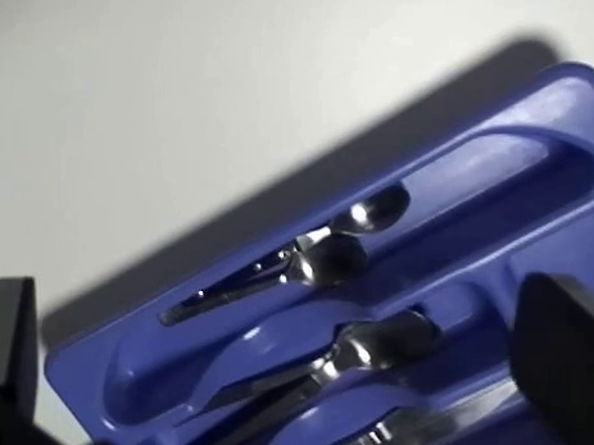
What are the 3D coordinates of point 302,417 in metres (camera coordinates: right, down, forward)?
(0.002, 0.117, 0.576)

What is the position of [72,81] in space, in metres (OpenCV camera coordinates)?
(-0.124, -0.079, 0.507)

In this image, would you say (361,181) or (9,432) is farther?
(361,181)

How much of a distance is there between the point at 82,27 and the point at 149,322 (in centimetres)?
17.6

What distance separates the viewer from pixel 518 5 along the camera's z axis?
1.650 ft

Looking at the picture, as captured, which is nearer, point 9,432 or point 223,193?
point 9,432

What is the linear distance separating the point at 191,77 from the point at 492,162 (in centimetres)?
16.4

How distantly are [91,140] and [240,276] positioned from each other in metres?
0.12

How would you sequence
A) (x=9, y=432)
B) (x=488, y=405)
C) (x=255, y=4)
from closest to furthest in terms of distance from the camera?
(x=9, y=432) → (x=255, y=4) → (x=488, y=405)

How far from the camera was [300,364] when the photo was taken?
0.57m

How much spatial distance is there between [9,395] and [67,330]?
1.505ft

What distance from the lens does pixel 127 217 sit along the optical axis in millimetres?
537

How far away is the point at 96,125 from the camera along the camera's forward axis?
51.7 cm

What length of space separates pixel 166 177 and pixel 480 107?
0.17m

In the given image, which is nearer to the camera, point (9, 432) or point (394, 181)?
point (9, 432)

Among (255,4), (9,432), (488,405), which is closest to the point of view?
(9,432)

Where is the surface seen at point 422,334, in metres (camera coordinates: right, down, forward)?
(0.069, 0.063, 0.557)

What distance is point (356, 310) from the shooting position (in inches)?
21.18

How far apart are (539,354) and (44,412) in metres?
0.48

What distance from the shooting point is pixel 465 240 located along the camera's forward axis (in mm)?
522

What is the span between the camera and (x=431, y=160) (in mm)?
493

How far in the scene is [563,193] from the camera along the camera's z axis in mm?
511

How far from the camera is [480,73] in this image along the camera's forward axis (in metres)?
0.51
